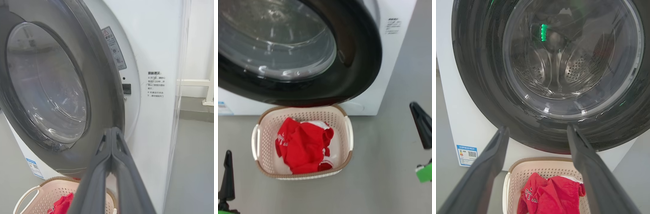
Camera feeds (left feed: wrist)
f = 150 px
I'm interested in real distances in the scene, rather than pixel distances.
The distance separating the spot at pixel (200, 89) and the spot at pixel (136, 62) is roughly 851mm.
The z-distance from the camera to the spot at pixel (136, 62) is 251mm.
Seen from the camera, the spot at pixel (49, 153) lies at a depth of 438mm.
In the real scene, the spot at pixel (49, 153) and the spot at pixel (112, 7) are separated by 402mm, point to point.
